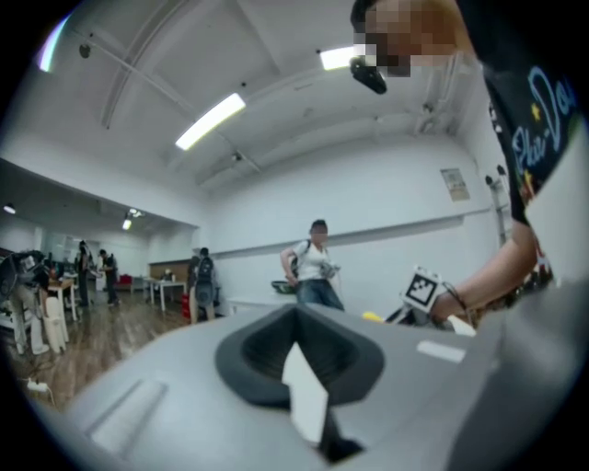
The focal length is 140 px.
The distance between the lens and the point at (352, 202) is 1.96 meters.
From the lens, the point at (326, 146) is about 2.27 meters away.
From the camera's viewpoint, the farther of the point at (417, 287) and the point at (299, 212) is the point at (299, 212).
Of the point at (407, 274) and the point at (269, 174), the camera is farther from the point at (269, 174).
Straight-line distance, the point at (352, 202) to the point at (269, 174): 1.69 meters.
